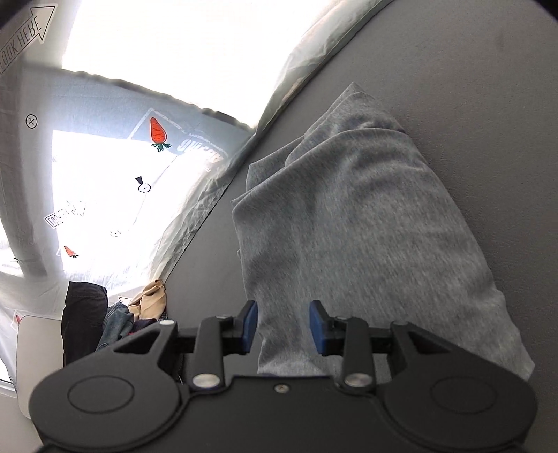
3D dist the folded grey garment @ column 367, row 225 to the table @ column 489, row 104 (metres) = 0.157
depth to the white printed sheet @ column 105, row 196 (metres) = 0.441
the white printed sheet @ column 105, row 196 to the spot at pixel column 442, row 301 dist (metres) = 0.576
